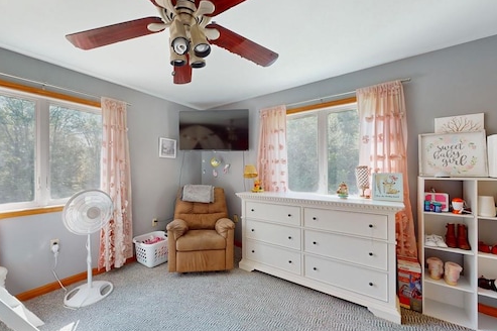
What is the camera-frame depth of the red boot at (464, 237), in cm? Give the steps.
Opposite edges: (460, 224), (464, 249)
Physical size parallel to the image plane ≈ 21.7 cm
Apparent size = sqrt((464 - 460)^2 + (249 - 224)^2) = 25 px
Focal length ≈ 220 px
Depth = focal length * physical size / apparent size = 220 * 21.7 / 25 = 191.0 cm
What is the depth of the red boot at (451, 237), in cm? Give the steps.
Opposite edges: (449, 223), (451, 247)
Physical size parallel to the image plane ≈ 21.2 cm
Apparent size = sqrt((451 - 449)^2 + (247 - 223)^2) = 24 px
Depth = focal length * physical size / apparent size = 220 * 21.2 / 24 = 194.3 cm
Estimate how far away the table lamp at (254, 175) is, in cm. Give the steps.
Opposite edges: (247, 164), (257, 192)
Physical size parallel to the image plane ≈ 39.0 cm
Apparent size = sqrt((257 - 247)^2 + (192 - 164)^2) = 30 px
Depth = focal length * physical size / apparent size = 220 * 39.0 / 30 = 286.0 cm
